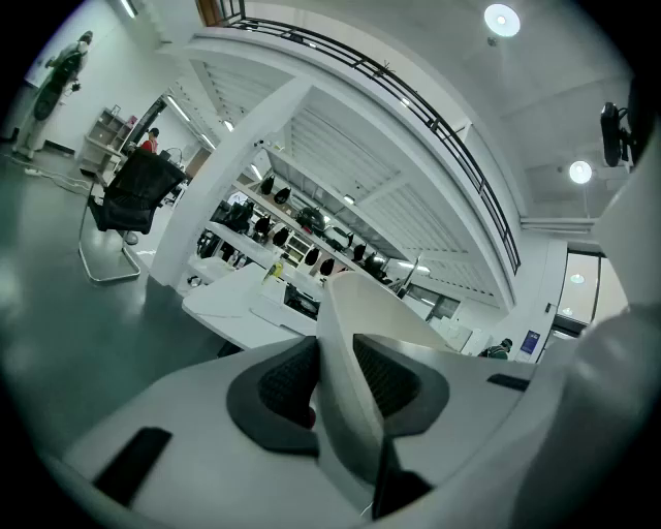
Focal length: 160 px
Let me know the depth of point (199, 175). [meters] Leave out the unit.
0.98

What's the distance from my viewpoint to point (445, 214) in meters? Leave out the unit.
1.82

Please identify which of point (332, 167) and point (395, 173) is nearest the camera.
point (395, 173)

Give me the depth of point (282, 180). [meters] Leave out the unit.
1.80

Work out how far point (321, 239) is from the camera's viewpoint. [meters] Leave out the unit.
1.49

Work out how far point (282, 231) is from the camera's viewpoint. [meters] Leave out the unit.
1.87

